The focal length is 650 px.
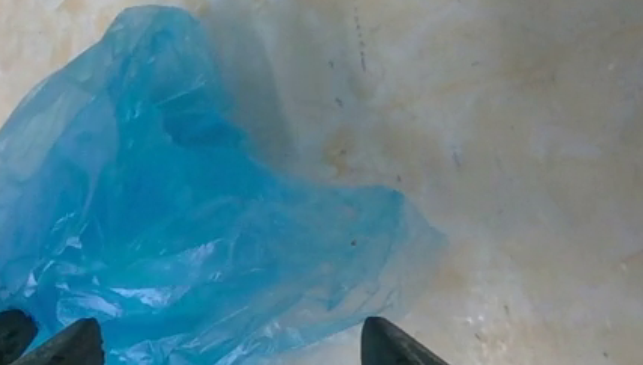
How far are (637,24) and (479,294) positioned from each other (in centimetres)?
7.7

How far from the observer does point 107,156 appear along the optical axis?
0.586 ft

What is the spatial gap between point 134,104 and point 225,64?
56mm

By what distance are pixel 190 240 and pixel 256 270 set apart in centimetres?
2.0

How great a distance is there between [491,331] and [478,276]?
0.016 m

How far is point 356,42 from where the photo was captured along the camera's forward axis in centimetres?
19.9

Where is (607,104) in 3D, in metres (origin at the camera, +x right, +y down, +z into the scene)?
(0.065, -0.017, 0.159)

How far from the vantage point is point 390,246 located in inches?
7.67

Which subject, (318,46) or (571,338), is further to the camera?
(318,46)

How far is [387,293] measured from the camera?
7.84 inches

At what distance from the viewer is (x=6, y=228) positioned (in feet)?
0.613

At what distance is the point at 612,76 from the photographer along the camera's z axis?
0.158 m

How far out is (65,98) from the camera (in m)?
0.191

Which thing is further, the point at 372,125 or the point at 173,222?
the point at 372,125

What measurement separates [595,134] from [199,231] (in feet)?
0.327

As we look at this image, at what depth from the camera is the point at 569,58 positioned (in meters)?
0.162

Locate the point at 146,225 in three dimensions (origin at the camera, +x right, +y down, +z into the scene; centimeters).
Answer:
(-4.8, 1.2, 17.2)

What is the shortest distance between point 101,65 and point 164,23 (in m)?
0.023

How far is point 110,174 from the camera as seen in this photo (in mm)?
177

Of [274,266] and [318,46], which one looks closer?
[274,266]

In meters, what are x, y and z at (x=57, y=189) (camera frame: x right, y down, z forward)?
(-0.076, 0.002, 0.180)
